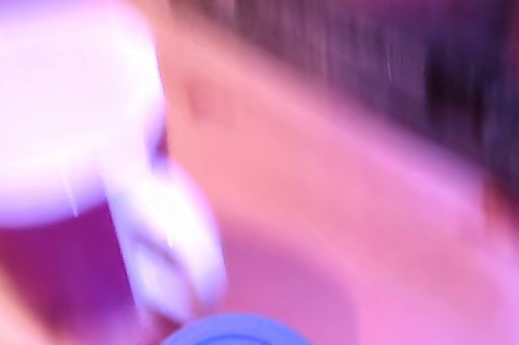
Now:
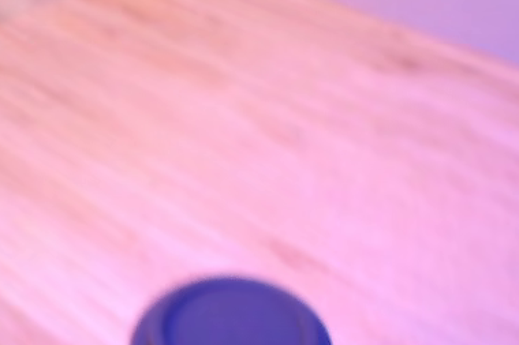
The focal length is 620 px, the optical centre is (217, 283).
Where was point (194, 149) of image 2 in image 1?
out of view
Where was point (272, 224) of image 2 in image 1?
out of view
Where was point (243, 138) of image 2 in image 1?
out of view
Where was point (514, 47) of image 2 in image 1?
out of view
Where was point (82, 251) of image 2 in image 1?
out of view
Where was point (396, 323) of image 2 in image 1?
out of view
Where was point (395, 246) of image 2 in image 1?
out of view
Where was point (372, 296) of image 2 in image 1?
out of view
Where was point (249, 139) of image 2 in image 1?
out of view
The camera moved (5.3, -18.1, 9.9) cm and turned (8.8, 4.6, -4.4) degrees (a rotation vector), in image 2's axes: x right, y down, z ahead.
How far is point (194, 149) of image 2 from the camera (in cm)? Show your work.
Same point in image 1: out of view, so can't triangulate
Estimated depth ≈ 22.3 cm
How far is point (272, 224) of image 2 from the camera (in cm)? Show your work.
Same point in image 1: out of view, so can't triangulate
Estimated depth ≈ 19.7 cm
